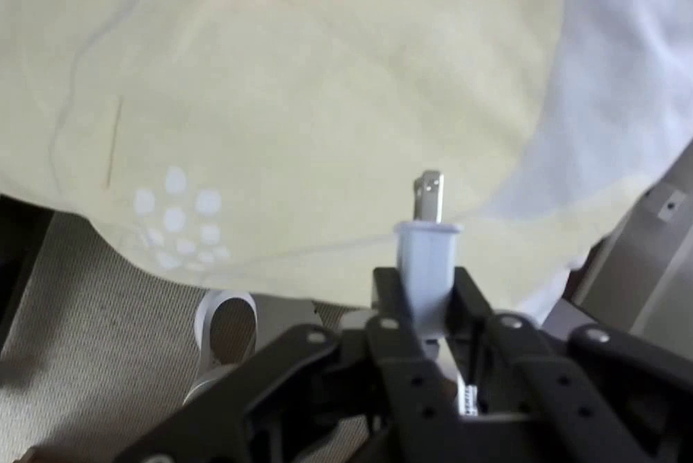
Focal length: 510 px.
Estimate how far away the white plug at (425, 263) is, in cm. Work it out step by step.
Physical span ≈ 1.7 cm
Endpoints: (397, 260), (454, 267)
Apparent span = sqrt((454 - 397)^2 + (267 - 260)^2) = 57 px
Depth = focal length * physical span / apparent span = 510 * 1.7 / 57 = 15.2 cm
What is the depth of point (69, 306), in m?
1.04
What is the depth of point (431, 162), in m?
0.25
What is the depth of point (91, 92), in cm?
24.5
